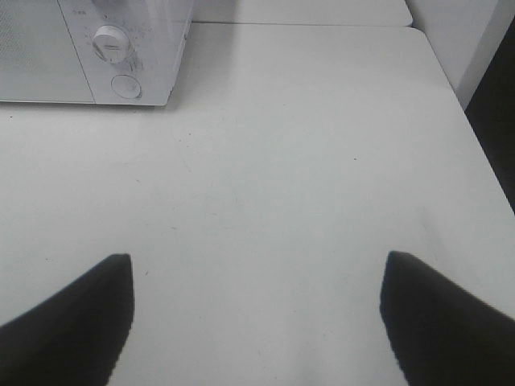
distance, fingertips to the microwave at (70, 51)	0.441 m
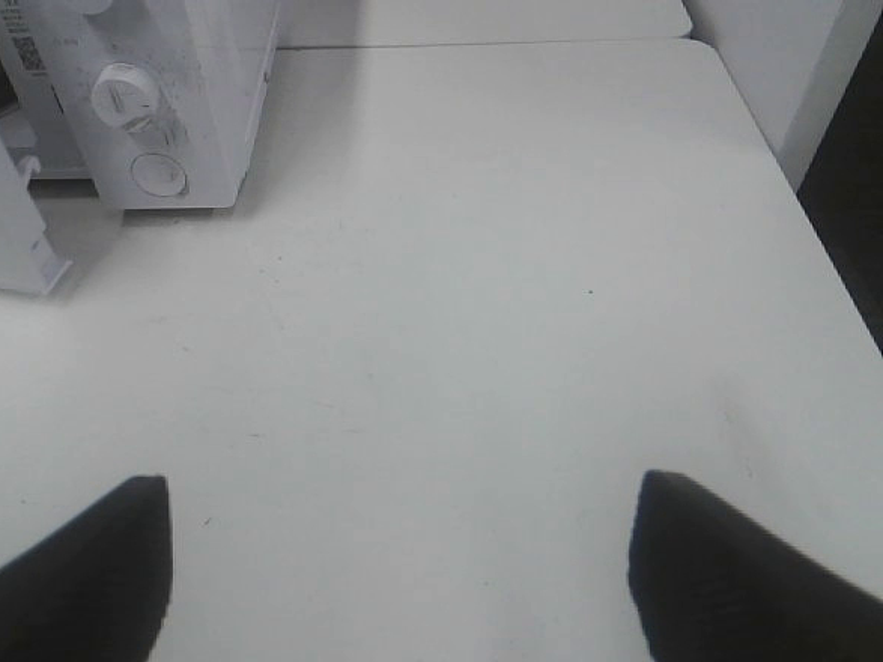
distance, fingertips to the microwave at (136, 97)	0.393 m
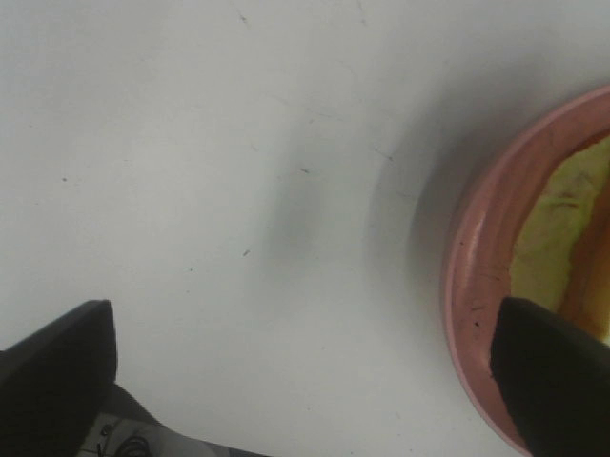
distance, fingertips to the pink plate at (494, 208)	0.160 m
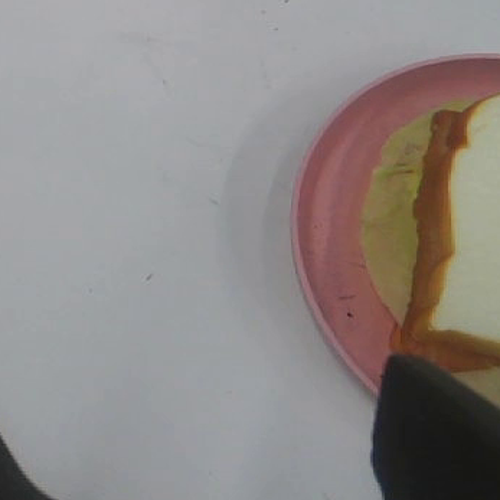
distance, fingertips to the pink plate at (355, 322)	0.248 m
